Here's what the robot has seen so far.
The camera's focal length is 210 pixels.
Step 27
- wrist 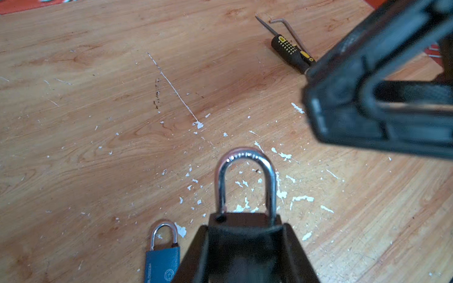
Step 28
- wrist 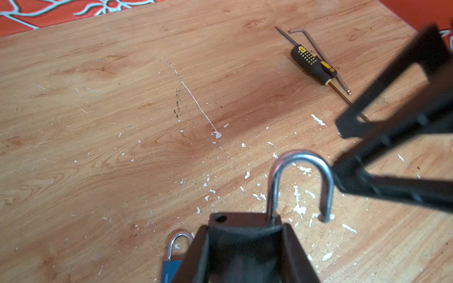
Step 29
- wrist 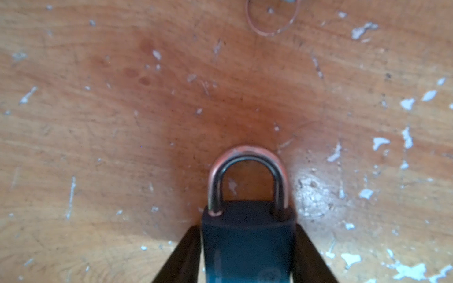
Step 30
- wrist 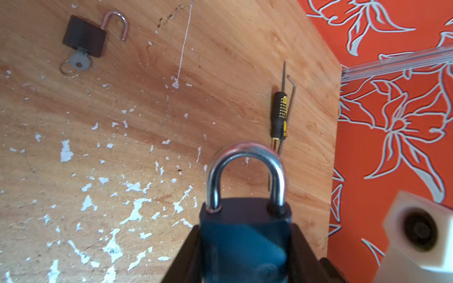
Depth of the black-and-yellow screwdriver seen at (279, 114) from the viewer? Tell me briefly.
Maybe 16.2 inches.
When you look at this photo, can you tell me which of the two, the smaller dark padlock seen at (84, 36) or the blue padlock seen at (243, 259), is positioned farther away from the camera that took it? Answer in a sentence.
The farther one is the smaller dark padlock.
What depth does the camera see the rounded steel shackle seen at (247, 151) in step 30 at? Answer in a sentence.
I'd say 3.0 inches.
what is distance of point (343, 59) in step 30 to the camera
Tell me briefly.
26.9 inches from the camera.
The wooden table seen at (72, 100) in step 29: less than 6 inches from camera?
yes
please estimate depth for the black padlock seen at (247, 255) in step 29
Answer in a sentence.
The depth is 3.4 inches.
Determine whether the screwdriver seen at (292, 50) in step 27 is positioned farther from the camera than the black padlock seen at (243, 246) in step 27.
yes
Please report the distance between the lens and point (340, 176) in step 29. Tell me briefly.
Depth: 3.4 inches.
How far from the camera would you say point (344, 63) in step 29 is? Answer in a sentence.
I'd say 2.7 inches.
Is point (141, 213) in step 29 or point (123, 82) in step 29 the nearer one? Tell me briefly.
Going with point (123, 82) in step 29.
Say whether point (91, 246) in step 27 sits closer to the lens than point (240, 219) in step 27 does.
no
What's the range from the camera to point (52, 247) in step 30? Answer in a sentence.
The camera is 8.7 inches from point (52, 247) in step 30.
